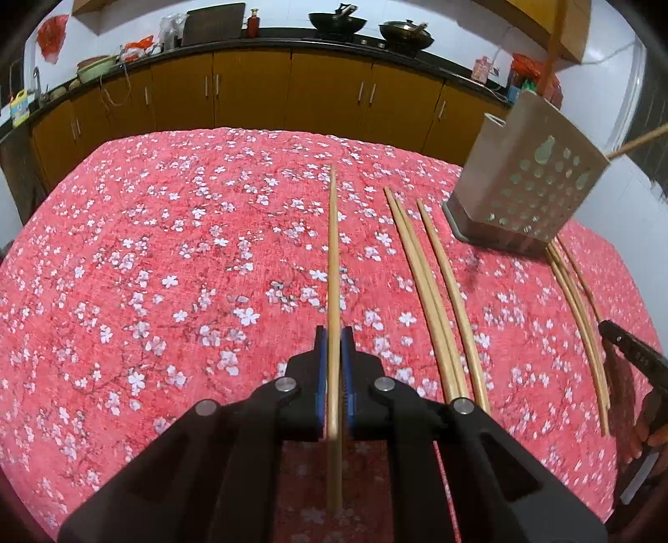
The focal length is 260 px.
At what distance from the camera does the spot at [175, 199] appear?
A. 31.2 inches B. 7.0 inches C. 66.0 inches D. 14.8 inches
B. 7.0 inches

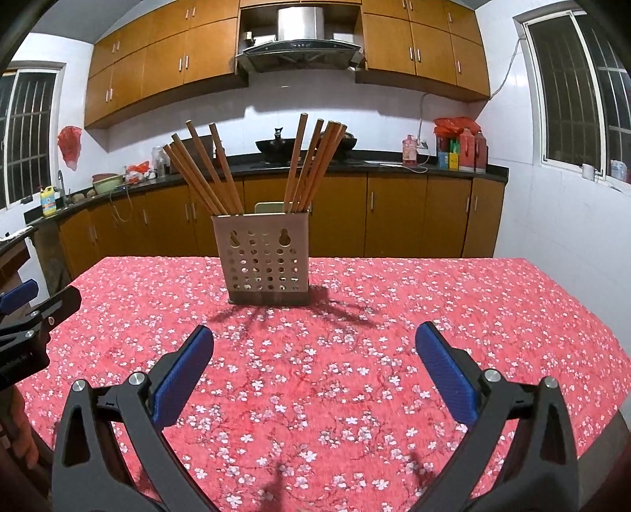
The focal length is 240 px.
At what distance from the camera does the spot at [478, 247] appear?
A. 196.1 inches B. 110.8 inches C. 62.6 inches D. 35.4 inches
C. 62.6 inches

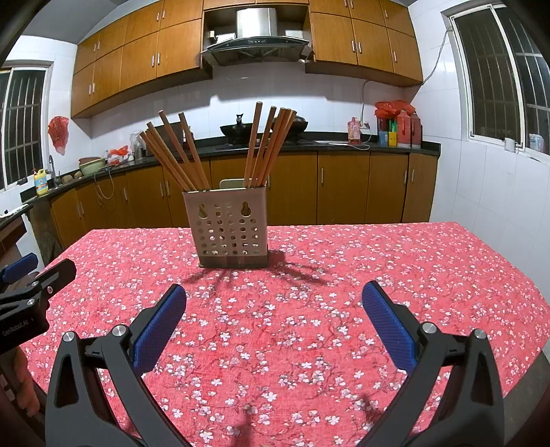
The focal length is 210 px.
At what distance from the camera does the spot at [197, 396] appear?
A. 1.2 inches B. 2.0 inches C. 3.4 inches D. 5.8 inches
D. 5.8 inches

